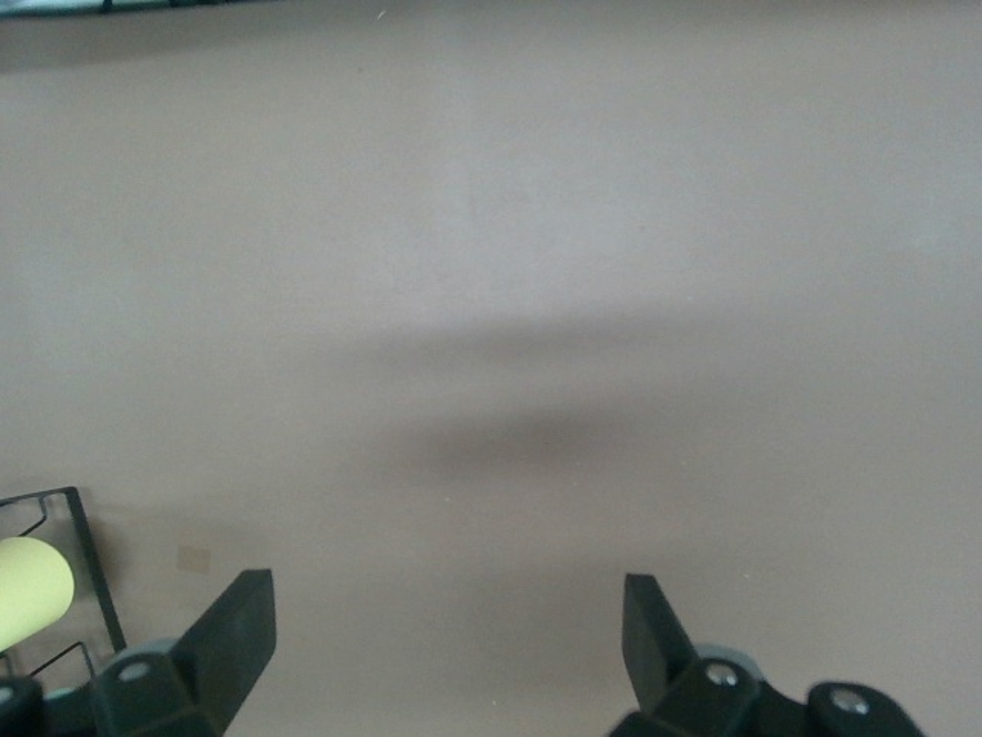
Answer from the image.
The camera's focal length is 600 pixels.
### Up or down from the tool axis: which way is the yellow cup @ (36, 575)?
Go down.

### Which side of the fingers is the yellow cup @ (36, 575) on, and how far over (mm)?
333 millimetres left, roughly.

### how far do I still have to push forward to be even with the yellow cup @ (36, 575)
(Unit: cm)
27.0 centimetres in the pointing direction.

